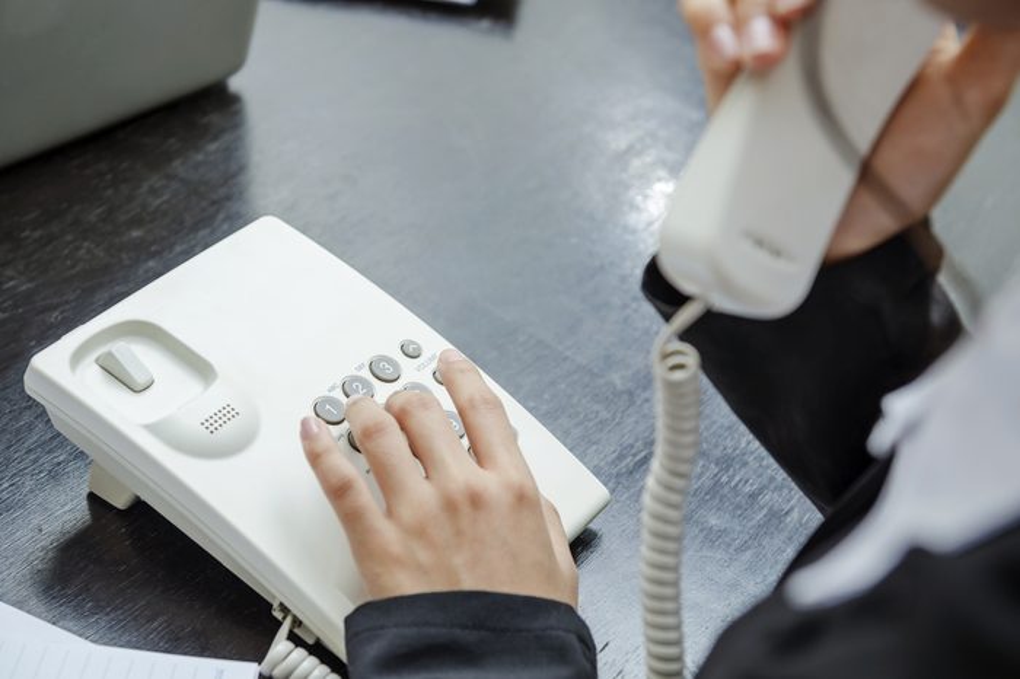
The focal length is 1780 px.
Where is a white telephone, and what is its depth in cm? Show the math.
Position in the image: (244, 405)
Endpoints: (38, 353), (598, 510)
Apparent size = sqrt((598 - 38)**2 + (510 - 353)**2) = 582 px
Physical size ~ 22.0 cm
Depth = focal length * physical size / apparent size = 1780 * 22.0 / 582 = 67.3 cm
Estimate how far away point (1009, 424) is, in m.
0.44
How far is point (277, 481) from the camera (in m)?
0.65
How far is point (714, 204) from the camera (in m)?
0.58
